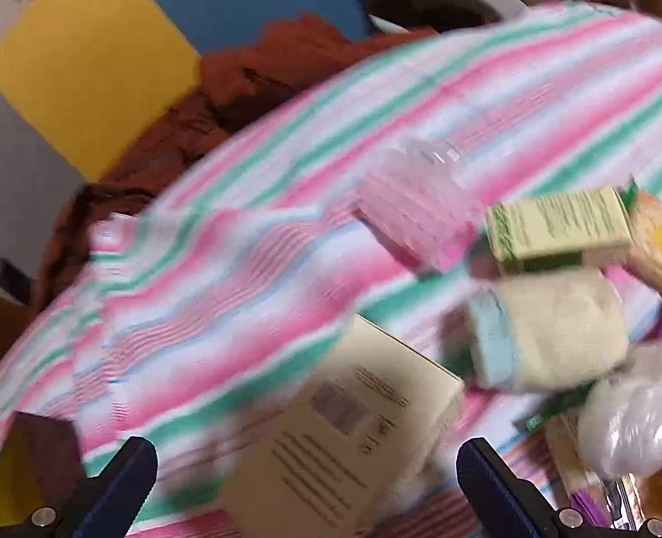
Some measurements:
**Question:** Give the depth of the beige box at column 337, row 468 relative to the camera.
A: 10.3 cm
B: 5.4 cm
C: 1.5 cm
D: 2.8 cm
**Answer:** A

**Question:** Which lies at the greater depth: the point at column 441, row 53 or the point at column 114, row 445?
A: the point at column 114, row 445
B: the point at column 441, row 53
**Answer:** B

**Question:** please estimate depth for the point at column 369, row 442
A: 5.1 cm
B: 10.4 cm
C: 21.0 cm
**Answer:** B

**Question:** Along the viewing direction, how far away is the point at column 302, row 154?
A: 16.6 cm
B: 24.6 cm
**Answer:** B

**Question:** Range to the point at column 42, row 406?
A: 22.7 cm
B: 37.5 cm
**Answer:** A

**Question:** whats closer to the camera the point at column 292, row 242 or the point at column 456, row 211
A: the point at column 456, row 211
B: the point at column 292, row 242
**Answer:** A

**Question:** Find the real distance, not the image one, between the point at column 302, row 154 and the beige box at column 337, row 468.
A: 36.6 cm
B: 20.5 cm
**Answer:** B

